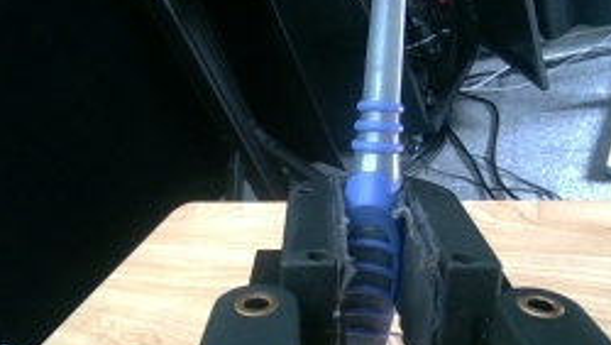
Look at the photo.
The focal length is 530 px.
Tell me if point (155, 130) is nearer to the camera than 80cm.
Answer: Nope.
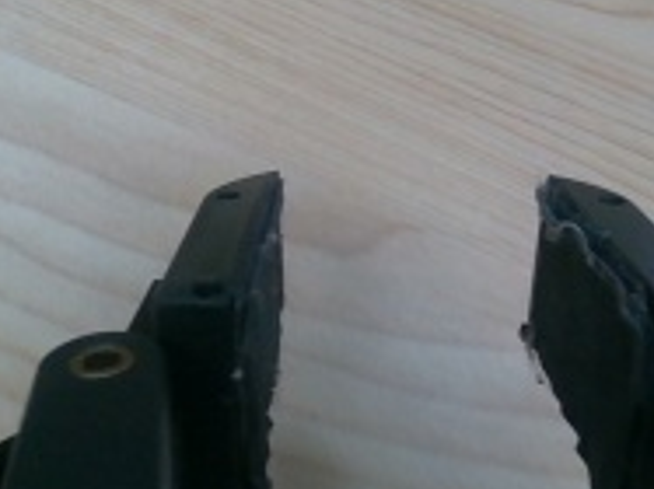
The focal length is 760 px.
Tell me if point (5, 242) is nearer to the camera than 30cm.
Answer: Yep.
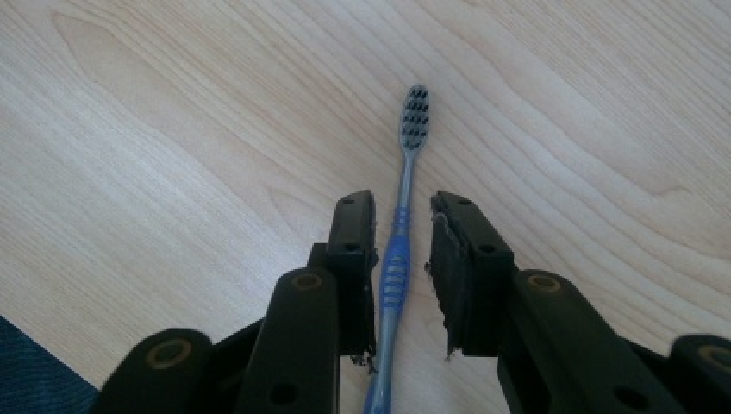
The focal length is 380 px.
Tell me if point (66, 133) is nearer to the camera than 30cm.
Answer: Yep.
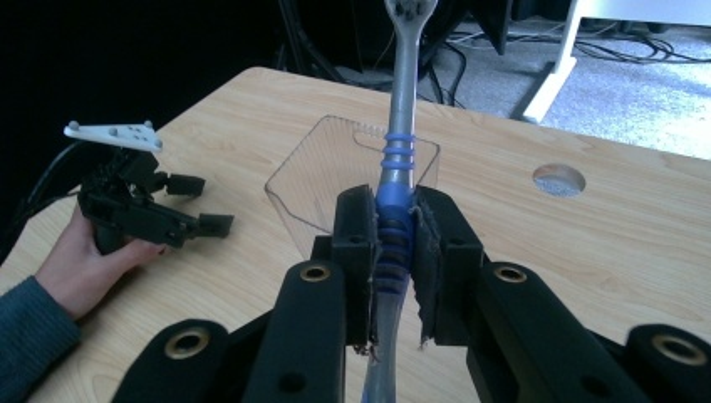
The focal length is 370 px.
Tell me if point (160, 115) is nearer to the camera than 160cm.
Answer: Yep.
